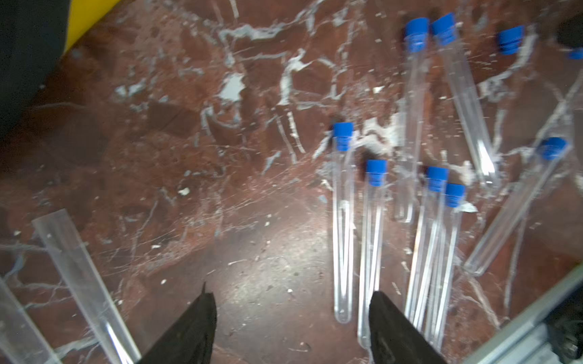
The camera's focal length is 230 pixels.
measured depth of the point at x=381, y=221 - 20.7 centimetres.
measured depth of the point at x=527, y=311 - 27.1 centimetres.
measured depth of the point at x=541, y=331 - 27.9 centimetres.
